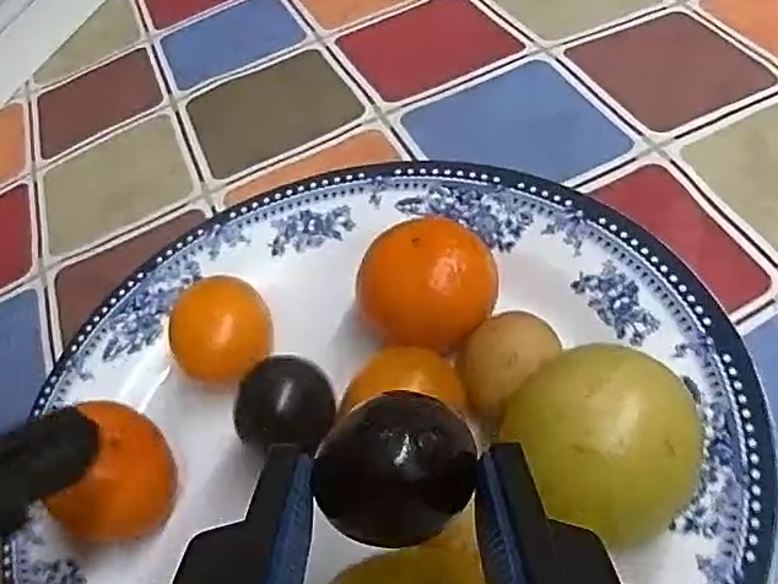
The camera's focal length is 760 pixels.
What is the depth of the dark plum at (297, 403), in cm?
20.5
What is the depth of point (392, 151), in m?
0.29
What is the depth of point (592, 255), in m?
0.22
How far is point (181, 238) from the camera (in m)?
0.26
